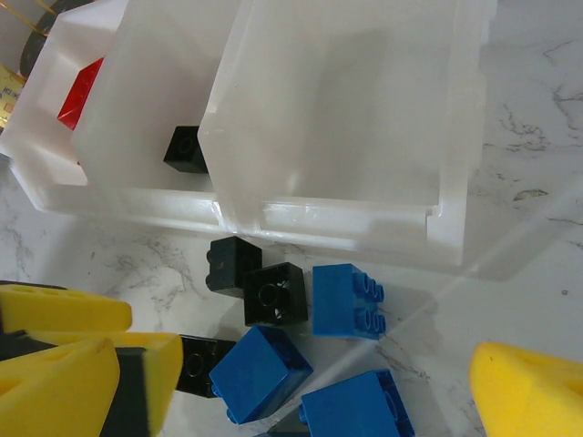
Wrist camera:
Question: What would you say the width of the blue plastic brick at [264, 369] is?
Answer: It's about 4.7 cm across.

Question: From this vantage point, how far off is the blue lego at [363, 405]?
Answer: Close to 15.6 cm.

Question: Compute the depth of the blue plastic brick at [264, 369] in camera coordinates.
Answer: About 18.1 cm.

Question: What's the spatial distance between the marble at [515, 291] and the blue plastic brick at [264, 369]?
Answer: Roughly 12.8 cm.

